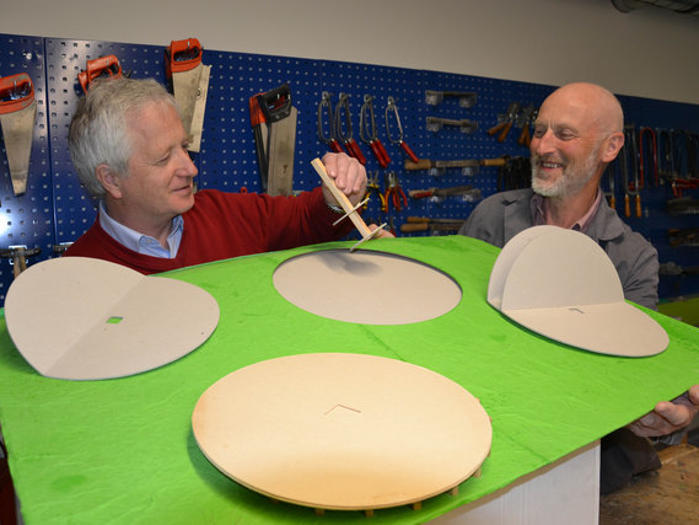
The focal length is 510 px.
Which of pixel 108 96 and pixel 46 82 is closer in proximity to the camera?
pixel 108 96

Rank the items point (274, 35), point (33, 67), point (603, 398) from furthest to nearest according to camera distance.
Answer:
point (274, 35) → point (33, 67) → point (603, 398)

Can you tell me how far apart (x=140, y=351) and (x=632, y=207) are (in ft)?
13.6

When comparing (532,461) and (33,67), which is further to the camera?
(33,67)

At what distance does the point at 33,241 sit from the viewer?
2143 mm

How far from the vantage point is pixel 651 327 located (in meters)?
1.08

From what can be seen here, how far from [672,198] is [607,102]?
274 cm

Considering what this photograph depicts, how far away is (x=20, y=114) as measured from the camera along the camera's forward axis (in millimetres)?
2018

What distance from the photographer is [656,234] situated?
4.24 metres

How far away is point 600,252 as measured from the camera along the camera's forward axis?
1.21m

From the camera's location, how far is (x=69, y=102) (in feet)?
7.04

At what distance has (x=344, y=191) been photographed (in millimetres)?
1314

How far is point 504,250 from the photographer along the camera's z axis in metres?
1.17

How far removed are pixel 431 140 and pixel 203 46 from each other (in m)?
1.41

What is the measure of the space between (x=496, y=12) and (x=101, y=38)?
8.31 feet

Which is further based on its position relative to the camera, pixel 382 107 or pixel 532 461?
pixel 382 107

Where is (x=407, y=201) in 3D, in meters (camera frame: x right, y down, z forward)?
(0.34, -0.36, 3.04)

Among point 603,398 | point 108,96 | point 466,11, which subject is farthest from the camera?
point 466,11

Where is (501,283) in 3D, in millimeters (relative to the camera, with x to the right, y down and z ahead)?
(338, 46, 1142)

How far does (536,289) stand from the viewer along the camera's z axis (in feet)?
3.64

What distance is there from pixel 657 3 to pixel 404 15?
1.85 meters

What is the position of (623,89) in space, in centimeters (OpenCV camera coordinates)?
(225, -142, 423)

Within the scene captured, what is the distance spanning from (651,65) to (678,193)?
3.71 ft
